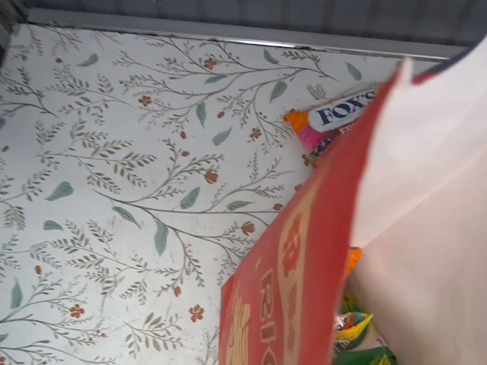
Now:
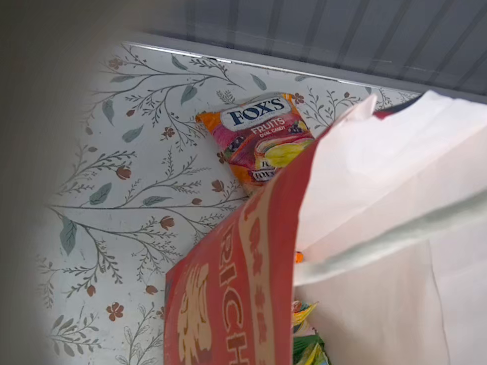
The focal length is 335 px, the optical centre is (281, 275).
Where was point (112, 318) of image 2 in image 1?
[193, 319]
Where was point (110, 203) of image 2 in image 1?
[198, 207]
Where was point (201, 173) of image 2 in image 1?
[285, 176]
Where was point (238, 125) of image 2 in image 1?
[325, 125]
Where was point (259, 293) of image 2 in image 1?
moved
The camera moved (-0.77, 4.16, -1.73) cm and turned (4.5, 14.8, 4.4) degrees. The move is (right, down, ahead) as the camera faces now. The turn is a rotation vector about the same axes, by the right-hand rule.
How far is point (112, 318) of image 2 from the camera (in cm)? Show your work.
Match in image 1: (193, 319)
Lens distortion: small
Corrected for the turn = (193, 319) rotated by (-4.5, -14.8, -4.4) degrees = (95, 364)
Parallax in y = 364 − 318 = 46 px
Pixels from centre = 364 − 275 = 89 px
Depth = (focal length × move down − pixels from centre × move ahead) / parallax = (335 × 4.16 − 89 × (-1.73)) / 46 = (1393.6 − (-153.97)) / 46 = 1547.57 / 46 = 33.6 cm
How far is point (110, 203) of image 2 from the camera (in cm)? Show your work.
Match in image 1: (198, 207)
Lens distortion: small
Corrected for the turn = (198, 207) rotated by (-4.5, -14.8, -4.4) degrees = (95, 239)
Parallax in y = 239 − 203 = 36 px
Pixels from centre = 239 − 275 = -36 px
Depth = (focal length × move down − pixels from centre × move ahead) / parallax = (335 × 4.16 − (-36) × (-1.73)) / 36 = (1393.6 − 62.28) / 36 = 1331.32 / 36 = 37.0 cm
